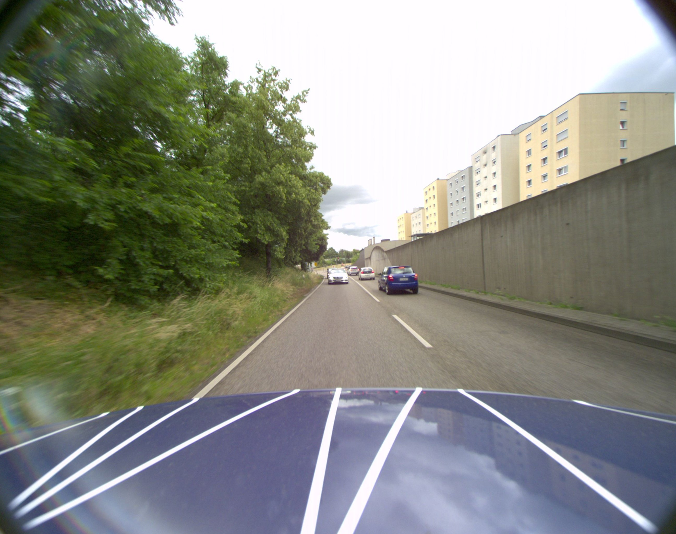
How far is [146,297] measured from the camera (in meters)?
5.72

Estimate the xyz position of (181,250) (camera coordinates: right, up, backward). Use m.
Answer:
(-4.53, 0.56, -6.82)

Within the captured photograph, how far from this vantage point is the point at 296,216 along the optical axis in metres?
13.5

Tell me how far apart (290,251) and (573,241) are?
44.0 ft

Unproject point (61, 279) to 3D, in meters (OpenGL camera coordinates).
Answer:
(-6.12, -0.22, -5.24)

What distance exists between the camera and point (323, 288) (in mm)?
18767

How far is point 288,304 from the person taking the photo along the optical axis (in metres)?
11.4

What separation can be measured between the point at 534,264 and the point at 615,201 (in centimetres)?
262

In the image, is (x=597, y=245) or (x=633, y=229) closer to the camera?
(x=633, y=229)

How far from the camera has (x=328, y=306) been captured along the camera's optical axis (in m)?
10.3

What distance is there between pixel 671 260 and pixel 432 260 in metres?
11.5

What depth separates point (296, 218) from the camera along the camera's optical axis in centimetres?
1313

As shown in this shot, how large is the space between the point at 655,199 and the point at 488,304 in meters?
4.68

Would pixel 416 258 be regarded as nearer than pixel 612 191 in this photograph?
No

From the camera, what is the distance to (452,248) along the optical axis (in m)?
12.8

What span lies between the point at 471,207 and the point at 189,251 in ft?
204

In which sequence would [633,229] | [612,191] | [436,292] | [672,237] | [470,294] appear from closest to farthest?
1. [672,237]
2. [633,229]
3. [612,191]
4. [470,294]
5. [436,292]

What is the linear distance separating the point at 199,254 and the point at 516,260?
1018 cm

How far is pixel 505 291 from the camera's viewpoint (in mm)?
8810

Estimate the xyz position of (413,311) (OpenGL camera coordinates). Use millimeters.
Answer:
(2629, -1498, -8440)

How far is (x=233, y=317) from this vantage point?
233 inches

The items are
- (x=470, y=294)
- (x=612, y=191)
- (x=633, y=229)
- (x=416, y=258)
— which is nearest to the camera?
(x=633, y=229)

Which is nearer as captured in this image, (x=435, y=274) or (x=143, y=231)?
(x=143, y=231)
